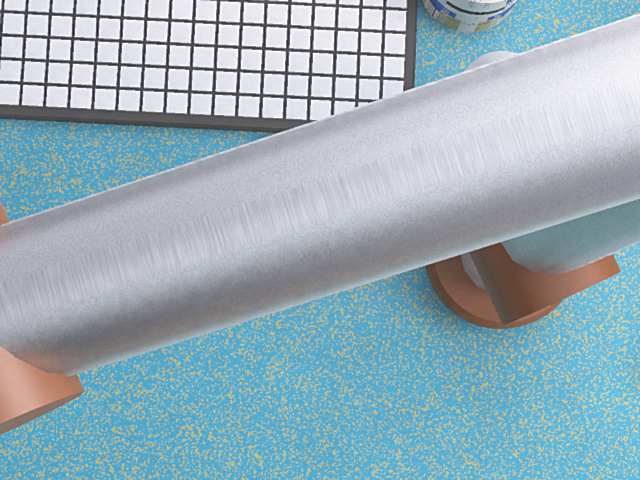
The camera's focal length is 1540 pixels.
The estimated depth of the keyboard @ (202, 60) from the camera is 1.23 m.
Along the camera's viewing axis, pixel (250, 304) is 0.62 m out.
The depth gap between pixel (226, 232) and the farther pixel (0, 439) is 0.60 m.
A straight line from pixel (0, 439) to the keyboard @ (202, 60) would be 0.34 m long.
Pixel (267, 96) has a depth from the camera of 1.23 m.
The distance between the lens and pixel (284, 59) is 1.23 m.
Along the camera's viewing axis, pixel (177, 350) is 1.22 m out.
